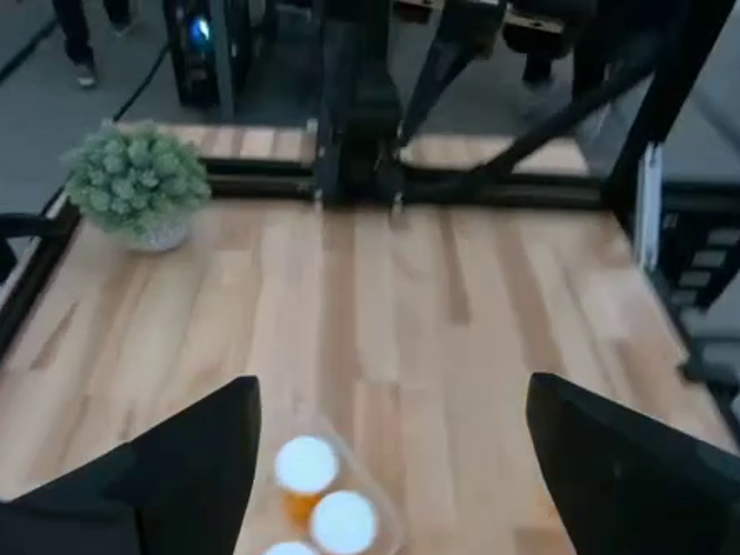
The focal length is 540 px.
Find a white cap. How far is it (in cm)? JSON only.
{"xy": [344, 515], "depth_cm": 38.0}
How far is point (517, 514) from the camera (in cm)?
46.0
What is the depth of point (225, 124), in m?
2.44
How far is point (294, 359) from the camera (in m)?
0.56
